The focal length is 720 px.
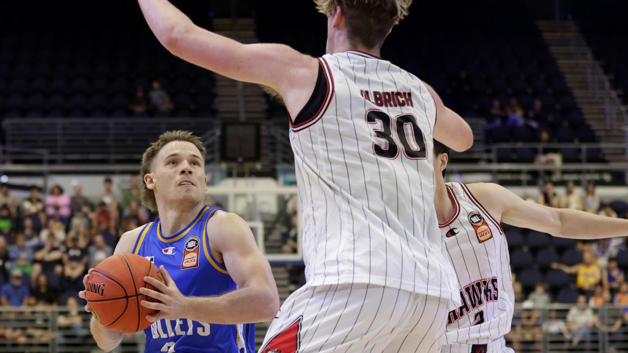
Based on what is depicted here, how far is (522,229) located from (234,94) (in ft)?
28.9

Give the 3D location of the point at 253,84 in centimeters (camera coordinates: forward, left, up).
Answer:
(1959, 165, 250)

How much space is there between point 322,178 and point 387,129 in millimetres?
291

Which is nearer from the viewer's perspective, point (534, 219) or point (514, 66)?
point (534, 219)

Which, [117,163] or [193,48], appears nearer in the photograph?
[193,48]

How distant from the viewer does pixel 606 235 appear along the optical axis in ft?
12.7

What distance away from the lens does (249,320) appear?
122 inches

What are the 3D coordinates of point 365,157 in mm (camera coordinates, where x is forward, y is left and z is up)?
(2418, -172, 63)

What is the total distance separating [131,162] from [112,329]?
13334mm

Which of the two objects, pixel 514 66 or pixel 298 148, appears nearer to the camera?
pixel 298 148

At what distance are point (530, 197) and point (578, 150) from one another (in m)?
4.41

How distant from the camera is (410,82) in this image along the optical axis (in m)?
2.67

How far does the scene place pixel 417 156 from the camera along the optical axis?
2.53m

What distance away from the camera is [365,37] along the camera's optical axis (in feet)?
8.50

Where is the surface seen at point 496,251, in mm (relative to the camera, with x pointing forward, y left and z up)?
(3861, -977, -401)

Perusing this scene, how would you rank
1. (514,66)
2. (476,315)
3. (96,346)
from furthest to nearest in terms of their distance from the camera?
(514,66)
(96,346)
(476,315)

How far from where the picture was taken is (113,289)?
10.0 feet

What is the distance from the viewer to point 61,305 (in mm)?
11234

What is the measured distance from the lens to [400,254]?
2355 millimetres

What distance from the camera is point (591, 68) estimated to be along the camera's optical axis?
2088 cm

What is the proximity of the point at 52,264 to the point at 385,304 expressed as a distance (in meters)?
10.7

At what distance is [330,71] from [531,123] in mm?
15487

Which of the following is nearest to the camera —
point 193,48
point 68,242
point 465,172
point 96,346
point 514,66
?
point 193,48
